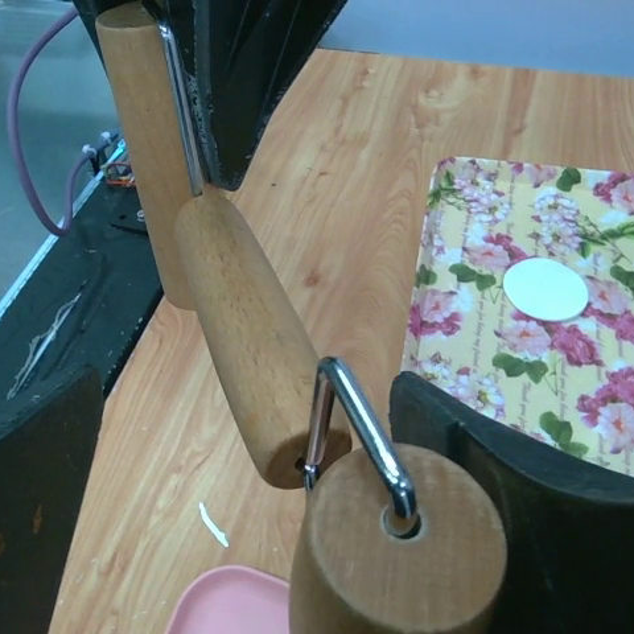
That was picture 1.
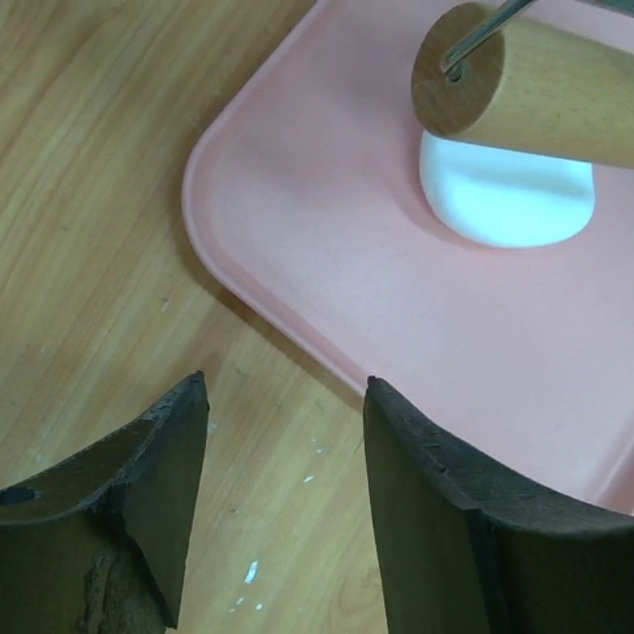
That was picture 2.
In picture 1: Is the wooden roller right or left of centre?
left

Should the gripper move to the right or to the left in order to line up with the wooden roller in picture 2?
right

